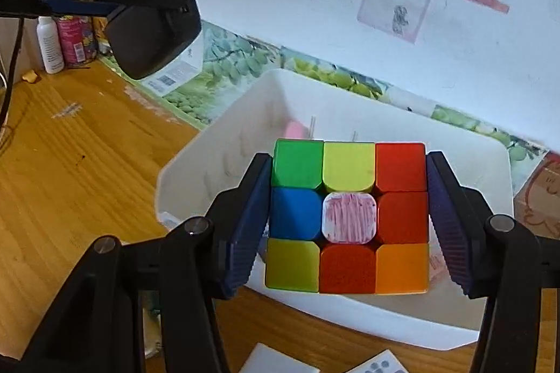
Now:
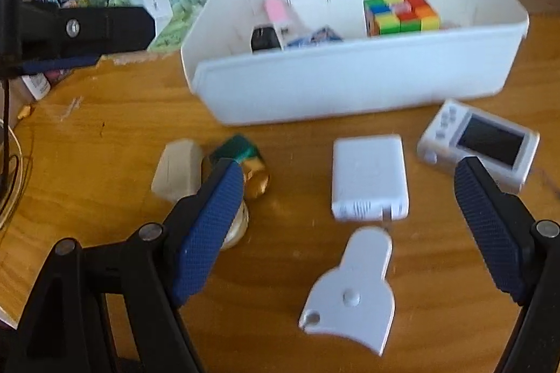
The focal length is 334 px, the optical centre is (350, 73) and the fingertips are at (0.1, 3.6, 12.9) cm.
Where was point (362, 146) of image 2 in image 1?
[279, 361]
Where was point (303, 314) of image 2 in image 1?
out of view
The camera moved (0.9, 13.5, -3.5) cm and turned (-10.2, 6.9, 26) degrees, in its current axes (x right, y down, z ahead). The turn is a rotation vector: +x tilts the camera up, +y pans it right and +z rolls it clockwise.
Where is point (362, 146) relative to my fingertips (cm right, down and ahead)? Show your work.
Match in image 1: (279, 361)
Lens distortion: too large to triangulate
Estimated depth ≈ 24.6 cm
Right of the camera = (x − centre x) × depth ÷ focal length = (362 − 350) × 24.6 ÷ 334 = 0.9 cm
Down from the camera = (y − centre y) × depth ÷ focal length = (146 − 73) × 24.6 ÷ 334 = 5.4 cm
Offset = (right, down, depth) − fingertips = (0.9, 5.4, 24.6) − (0.1, 3.6, 12.9) = (0.8, 1.8, 11.7) cm
Between the fingers? no
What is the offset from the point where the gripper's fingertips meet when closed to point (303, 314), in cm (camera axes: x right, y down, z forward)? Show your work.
Match in image 1: out of view, so can't triangulate
Estimated depth ≈ 16.2 cm
Right of the camera ≈ -2.8 cm
Down from the camera ≈ 14.6 cm
Offset = (right, down, depth) − fingertips = (-2.8, 14.6, 16.2) − (0.1, 3.6, 12.9) = (-2.9, 11.0, 3.3) cm
Between the fingers? no
